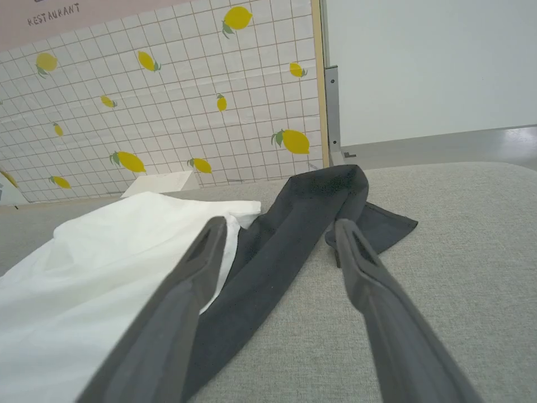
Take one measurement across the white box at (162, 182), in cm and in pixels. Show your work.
True span ≈ 24.2 cm
Opposite edges: (128, 187), (196, 179)
Apparent span = √((196 − 128)² + (187 − 179)²) = 68 px
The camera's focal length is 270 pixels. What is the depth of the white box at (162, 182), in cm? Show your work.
Distance from the camera = focal length × true span ÷ apparent span = 270 × 24.2 ÷ 68 = 96.1 cm
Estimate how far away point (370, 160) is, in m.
1.045
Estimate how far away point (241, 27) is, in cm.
68.5
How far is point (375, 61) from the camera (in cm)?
85.1
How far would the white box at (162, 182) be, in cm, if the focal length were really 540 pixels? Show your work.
Distance from the camera = focal length × true span ÷ apparent span = 540 × 24.2 ÷ 68 = 192.2 cm
